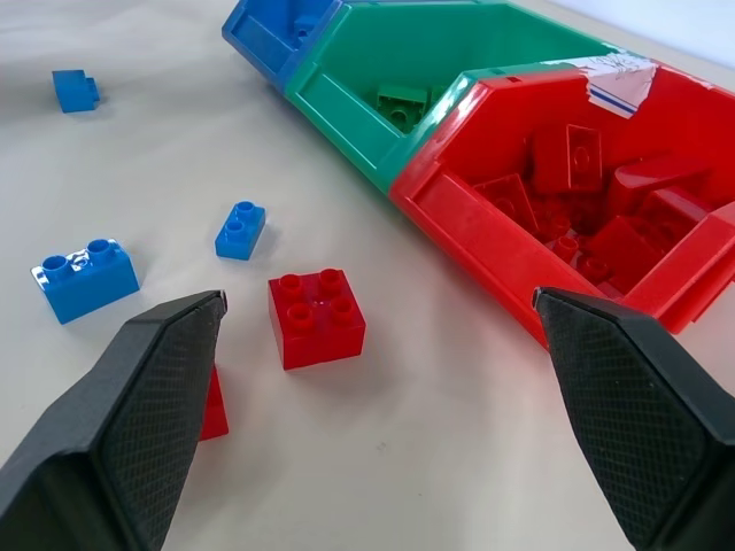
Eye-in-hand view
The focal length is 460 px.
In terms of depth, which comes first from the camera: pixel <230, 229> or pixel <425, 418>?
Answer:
pixel <425, 418>
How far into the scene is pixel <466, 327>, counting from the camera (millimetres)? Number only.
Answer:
198
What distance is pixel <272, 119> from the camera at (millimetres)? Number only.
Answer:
331
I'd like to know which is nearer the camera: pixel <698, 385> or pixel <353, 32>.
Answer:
pixel <698, 385>
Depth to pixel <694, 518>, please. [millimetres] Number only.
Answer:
59
